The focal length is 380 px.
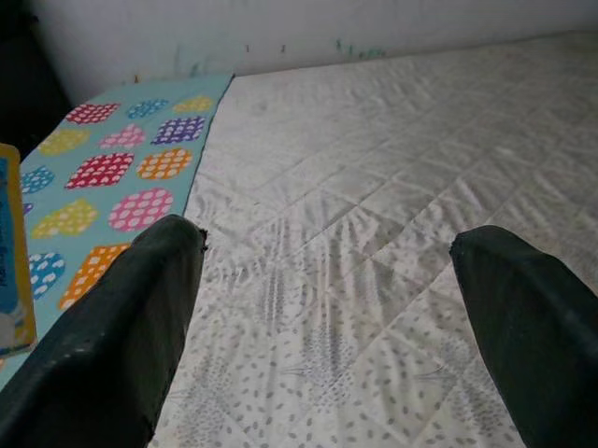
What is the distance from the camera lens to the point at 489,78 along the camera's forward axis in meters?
1.023

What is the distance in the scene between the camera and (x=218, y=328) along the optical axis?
509 millimetres

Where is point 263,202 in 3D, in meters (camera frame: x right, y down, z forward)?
(-0.066, -0.037, 0.715)

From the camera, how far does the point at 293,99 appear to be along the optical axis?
107.0 centimetres

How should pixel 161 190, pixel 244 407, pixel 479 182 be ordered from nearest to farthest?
pixel 244 407 → pixel 479 182 → pixel 161 190

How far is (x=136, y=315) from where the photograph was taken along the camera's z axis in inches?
2.48

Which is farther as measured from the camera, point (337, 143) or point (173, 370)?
point (337, 143)

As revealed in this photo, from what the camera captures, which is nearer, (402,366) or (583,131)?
(402,366)

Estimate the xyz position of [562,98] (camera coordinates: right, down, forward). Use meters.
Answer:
(0.617, -0.289, 0.893)

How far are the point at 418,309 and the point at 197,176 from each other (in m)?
0.538

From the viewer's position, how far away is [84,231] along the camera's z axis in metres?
0.725

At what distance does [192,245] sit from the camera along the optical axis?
0.296ft

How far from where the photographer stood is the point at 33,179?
2.946 ft

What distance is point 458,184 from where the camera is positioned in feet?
2.234

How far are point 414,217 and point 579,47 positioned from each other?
939mm

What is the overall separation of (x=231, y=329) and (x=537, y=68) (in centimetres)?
107.1

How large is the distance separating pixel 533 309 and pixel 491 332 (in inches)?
0.73

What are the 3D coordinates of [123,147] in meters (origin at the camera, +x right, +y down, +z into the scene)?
(-0.438, -0.186, 0.959)

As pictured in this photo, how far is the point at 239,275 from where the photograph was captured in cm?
57.7

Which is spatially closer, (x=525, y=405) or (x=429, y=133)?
(x=525, y=405)

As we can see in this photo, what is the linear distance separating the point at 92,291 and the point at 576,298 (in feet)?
0.273

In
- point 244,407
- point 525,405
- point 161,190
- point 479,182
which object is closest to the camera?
point 525,405

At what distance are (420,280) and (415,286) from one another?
0.012 meters
